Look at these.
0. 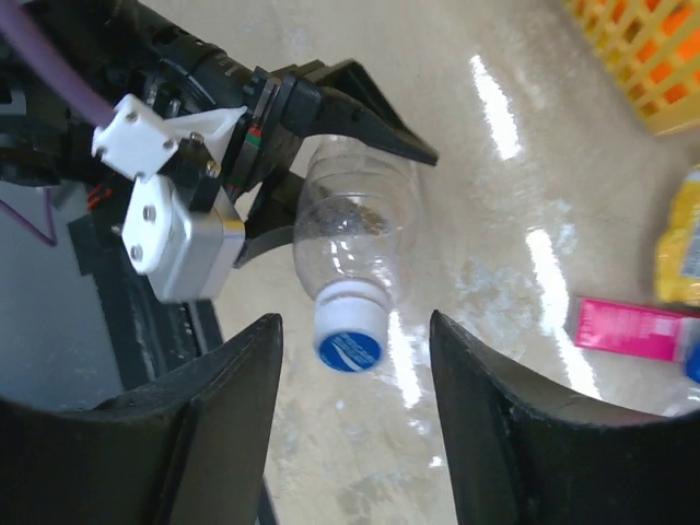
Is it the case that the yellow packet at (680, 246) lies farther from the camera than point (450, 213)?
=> no
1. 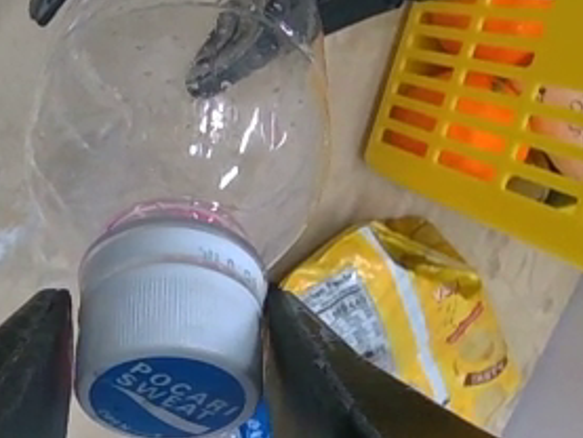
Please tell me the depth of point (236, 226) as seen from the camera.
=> about 149 mm
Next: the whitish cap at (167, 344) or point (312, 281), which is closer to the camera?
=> the whitish cap at (167, 344)
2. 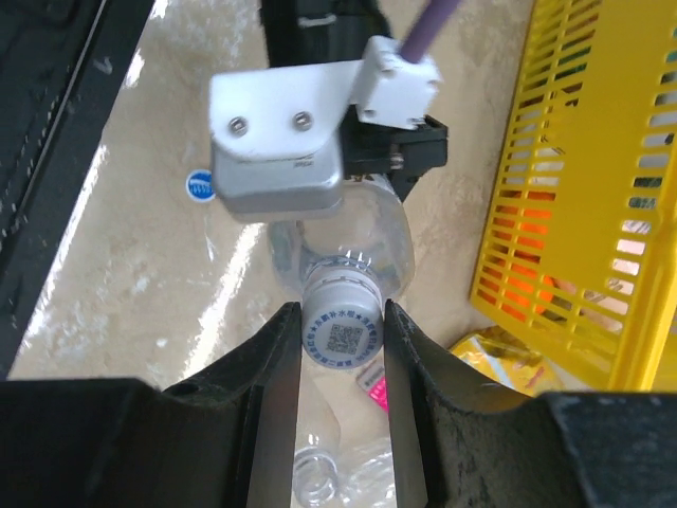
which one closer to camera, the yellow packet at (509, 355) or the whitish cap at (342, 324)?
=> the whitish cap
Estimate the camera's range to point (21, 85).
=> about 325 mm
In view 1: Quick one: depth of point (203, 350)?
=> about 125 mm
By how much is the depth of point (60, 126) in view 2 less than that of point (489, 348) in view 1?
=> 256 mm
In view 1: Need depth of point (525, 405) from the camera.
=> about 695 mm
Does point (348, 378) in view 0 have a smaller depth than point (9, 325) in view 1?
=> no
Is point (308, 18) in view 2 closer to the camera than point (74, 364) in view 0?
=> yes
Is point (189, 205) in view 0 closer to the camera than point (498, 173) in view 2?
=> yes
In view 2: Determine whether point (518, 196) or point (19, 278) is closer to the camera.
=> point (19, 278)
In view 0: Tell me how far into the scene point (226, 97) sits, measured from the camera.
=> about 187 mm
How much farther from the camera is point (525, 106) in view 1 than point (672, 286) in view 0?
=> 114 mm
